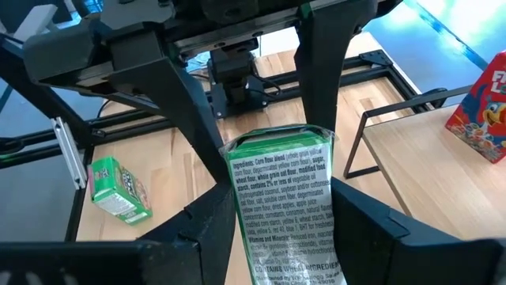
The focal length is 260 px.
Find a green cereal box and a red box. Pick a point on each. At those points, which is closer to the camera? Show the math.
Green cereal box: pixel (118, 190), depth ≈ 39.8 cm
Red box: pixel (477, 122), depth ≈ 30.8 cm
Compare the depths: 30.8 < 39.8
Closer: red box
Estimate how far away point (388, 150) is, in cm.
34.3
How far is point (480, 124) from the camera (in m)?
0.306
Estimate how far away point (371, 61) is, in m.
0.629
